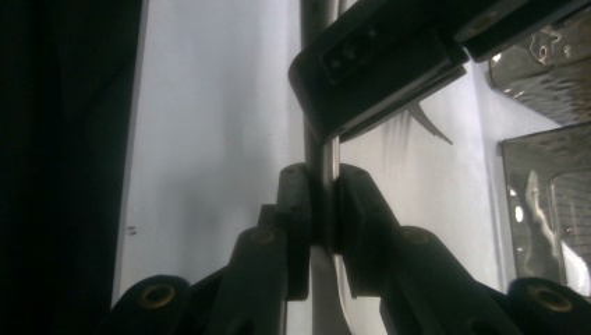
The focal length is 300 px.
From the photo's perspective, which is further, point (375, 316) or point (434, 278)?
point (375, 316)

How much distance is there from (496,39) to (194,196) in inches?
3.91

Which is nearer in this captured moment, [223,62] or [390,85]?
[390,85]

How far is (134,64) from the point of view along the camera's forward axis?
10.2 cm

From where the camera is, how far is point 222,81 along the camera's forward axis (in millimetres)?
119

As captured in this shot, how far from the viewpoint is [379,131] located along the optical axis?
0.549 feet

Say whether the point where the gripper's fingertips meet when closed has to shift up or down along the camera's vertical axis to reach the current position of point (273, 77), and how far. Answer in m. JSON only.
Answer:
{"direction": "up", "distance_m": 0.046}

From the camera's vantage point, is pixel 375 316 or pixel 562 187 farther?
pixel 562 187

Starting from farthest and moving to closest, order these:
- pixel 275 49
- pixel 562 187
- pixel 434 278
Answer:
pixel 562 187, pixel 275 49, pixel 434 278

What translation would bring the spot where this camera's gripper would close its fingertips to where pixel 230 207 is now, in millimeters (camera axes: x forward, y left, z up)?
(1, 33, -8)

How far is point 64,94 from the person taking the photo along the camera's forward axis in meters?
0.092

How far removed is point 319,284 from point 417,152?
0.416 feet

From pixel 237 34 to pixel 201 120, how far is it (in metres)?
0.042

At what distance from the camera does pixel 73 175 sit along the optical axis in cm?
9.0

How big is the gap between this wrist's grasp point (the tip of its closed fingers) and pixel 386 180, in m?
0.067

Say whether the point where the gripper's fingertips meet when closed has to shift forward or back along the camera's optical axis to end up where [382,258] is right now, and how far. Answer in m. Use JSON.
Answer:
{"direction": "back", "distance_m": 0.041}

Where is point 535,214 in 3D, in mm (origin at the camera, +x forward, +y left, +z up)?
(220, -176, -34)

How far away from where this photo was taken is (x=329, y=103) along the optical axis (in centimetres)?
6.5

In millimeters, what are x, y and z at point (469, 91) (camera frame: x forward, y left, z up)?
(234, -135, 59)

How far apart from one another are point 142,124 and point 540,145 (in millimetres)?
263

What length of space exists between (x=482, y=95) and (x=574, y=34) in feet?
0.212

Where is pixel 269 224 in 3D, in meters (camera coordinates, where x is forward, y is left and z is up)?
(0.074, 0.006, -0.014)

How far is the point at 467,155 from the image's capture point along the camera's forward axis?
21.9 centimetres

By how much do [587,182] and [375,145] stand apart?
0.510ft

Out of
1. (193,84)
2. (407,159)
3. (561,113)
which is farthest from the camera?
(561,113)

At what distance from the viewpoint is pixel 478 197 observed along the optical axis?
8.65 inches

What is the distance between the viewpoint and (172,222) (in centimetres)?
10.1
